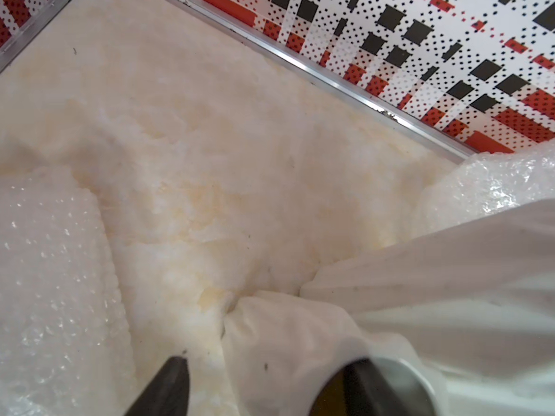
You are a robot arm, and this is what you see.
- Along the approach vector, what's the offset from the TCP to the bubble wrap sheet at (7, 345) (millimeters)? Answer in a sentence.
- To be level with the bubble wrap sheet at (7, 345), the gripper must still advance 40mm.
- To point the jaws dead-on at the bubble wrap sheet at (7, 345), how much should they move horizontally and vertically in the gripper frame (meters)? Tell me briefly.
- You'd move 0.12m to the left and 0.04m down.
